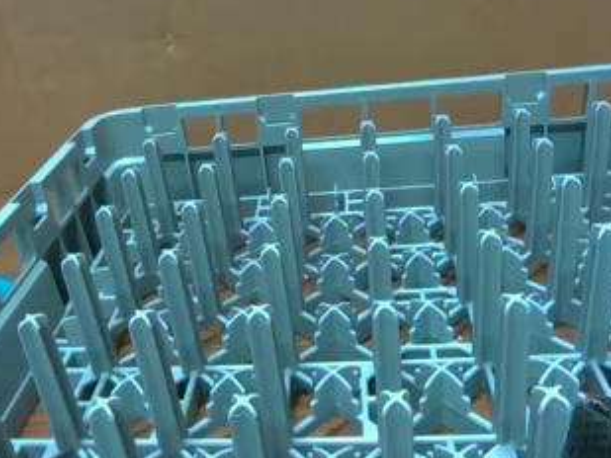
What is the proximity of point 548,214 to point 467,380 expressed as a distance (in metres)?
0.163

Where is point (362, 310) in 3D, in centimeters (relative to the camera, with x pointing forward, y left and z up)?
(40.7, -3.5, -5.1)

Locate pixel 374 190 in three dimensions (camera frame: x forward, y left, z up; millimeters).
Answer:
(473, -50, 29)

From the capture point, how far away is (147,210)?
48.5cm

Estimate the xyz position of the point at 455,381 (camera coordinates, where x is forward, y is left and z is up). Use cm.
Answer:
(31.2, -7.0, -7.2)

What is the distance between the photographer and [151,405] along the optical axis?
0.301 metres

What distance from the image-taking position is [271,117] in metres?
0.502

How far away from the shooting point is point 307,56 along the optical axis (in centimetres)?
57.4

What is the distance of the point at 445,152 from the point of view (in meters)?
0.473

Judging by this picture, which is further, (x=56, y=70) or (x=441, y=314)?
(x=56, y=70)

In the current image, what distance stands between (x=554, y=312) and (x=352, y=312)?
0.116 meters

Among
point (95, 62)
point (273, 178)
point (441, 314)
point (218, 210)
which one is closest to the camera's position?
point (441, 314)

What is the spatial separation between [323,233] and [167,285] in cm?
16.2

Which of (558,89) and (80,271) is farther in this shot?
(558,89)

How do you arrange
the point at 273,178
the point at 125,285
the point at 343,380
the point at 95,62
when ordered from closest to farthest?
the point at 343,380
the point at 125,285
the point at 273,178
the point at 95,62

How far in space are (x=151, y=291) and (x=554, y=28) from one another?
0.406m

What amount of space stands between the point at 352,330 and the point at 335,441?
0.257ft

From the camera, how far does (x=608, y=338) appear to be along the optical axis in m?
0.331

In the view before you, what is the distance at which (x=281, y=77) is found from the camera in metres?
0.583

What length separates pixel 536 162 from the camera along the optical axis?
431mm

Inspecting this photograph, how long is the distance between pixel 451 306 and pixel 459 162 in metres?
0.113

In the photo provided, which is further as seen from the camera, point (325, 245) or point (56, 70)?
point (56, 70)

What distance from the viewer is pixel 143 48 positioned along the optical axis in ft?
1.876
